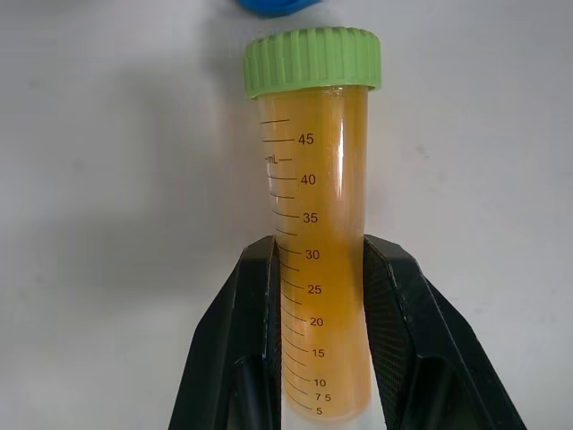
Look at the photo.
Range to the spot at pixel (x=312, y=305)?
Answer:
9.5 cm
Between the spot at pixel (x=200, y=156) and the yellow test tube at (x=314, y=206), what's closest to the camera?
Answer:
The yellow test tube at (x=314, y=206)
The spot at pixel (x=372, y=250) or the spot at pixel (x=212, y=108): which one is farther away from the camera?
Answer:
The spot at pixel (x=212, y=108)
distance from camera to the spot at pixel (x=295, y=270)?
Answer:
9.4 cm
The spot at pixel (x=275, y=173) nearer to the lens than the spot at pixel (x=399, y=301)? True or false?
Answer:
False
